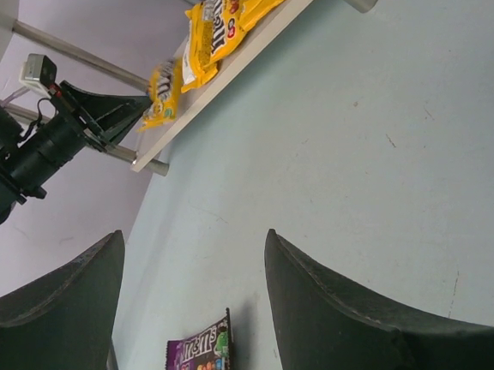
Toward the yellow packet at (227,34), how far does the purple candy bag at (200,369) need to go in each camera direction: left/right, up/down, forward/back?
A) left 3 centimeters, up 33 centimeters and forward 2 centimeters
B) left 3 centimeters, down 33 centimeters and forward 2 centimeters
C) right 3 centimeters, down 33 centimeters and forward 2 centimeters
D) right 3 centimeters, up 33 centimeters and forward 2 centimeters
Answer: D) right 3 centimeters, up 33 centimeters and forward 2 centimeters
Relative to the purple candy bag at (200,369), where is the yellow candy bag at (165,90) along the camera's left/right, up/down and forward/back axes?
A) left 5 centimeters, down 31 centimeters and forward 16 centimeters
B) right 5 centimeters, down 31 centimeters and forward 16 centimeters
C) right 5 centimeters, up 31 centimeters and forward 16 centimeters
D) left 5 centimeters, up 31 centimeters and forward 16 centimeters
Answer: D) left 5 centimeters, up 31 centimeters and forward 16 centimeters
